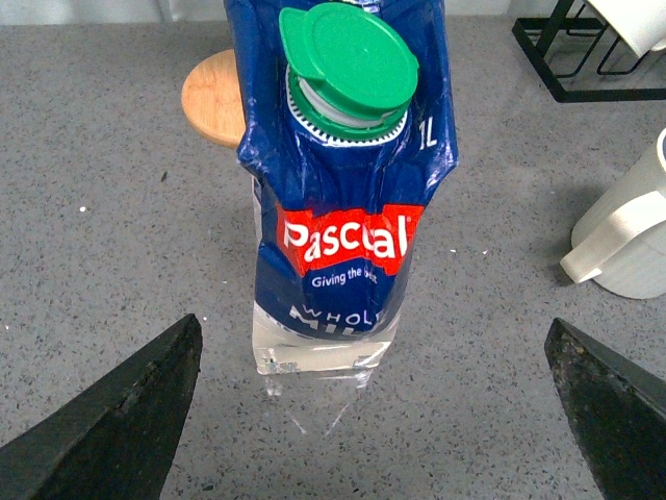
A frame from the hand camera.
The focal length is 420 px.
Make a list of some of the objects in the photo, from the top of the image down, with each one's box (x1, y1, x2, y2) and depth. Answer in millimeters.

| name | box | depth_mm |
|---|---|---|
| black wire rack | [512, 0, 666, 103] | 469 |
| blue milk carton | [226, 0, 458, 374] | 99 |
| white cup | [560, 129, 666, 299] | 237 |

